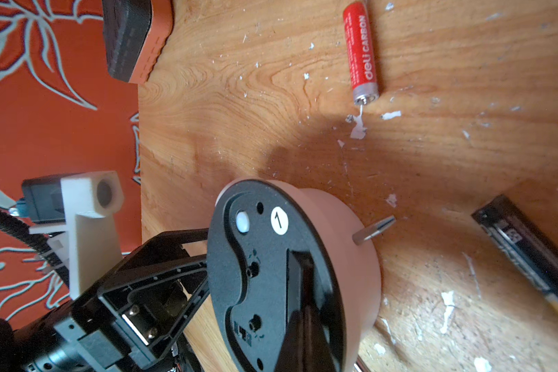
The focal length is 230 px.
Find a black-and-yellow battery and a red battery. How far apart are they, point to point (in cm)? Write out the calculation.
Black-and-yellow battery: at (548, 272), depth ~ 7.8 cm
Red battery: at (362, 52), depth ~ 12.1 cm
Difference across the image ~ 10.8 cm
Depth difference = 12.1 - 7.8 = 4.3 cm
Total distance = sqrt(difference across the image**2 + depth difference**2) = sqrt(10.8**2 + 4.3**2) = 11.6 cm
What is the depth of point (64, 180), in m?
0.162
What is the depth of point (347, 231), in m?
0.122
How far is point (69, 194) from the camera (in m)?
0.163
